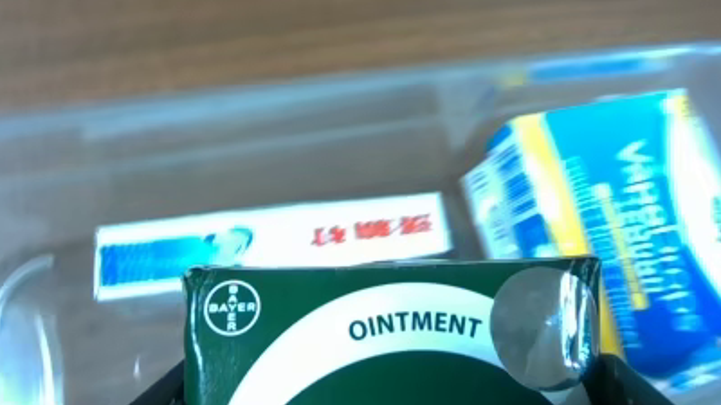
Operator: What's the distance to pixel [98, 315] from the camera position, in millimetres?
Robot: 235
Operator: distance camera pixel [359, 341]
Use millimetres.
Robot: 81
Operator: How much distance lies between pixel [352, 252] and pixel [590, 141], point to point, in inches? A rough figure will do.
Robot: 4
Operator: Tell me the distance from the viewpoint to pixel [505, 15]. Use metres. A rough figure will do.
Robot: 0.32
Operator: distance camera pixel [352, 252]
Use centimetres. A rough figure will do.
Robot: 21
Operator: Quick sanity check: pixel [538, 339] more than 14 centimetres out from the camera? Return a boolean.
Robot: false
